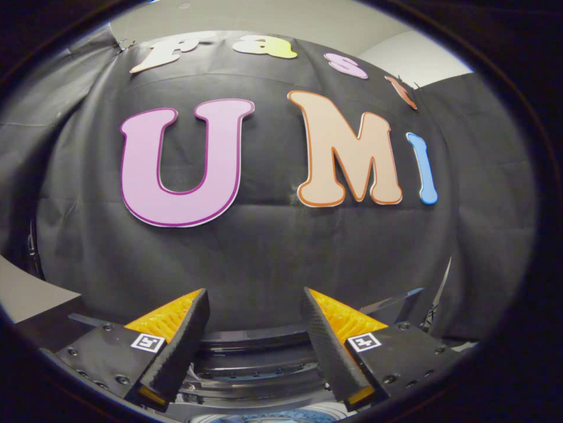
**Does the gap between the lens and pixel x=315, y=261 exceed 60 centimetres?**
No.

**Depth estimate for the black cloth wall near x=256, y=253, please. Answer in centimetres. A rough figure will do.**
35 centimetres.

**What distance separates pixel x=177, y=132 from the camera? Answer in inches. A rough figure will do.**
13 inches.

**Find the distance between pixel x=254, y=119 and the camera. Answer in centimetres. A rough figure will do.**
36 centimetres.

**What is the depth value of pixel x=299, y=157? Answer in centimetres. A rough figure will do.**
38 centimetres.

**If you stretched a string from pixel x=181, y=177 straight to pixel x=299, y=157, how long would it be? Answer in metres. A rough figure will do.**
0.24 metres.

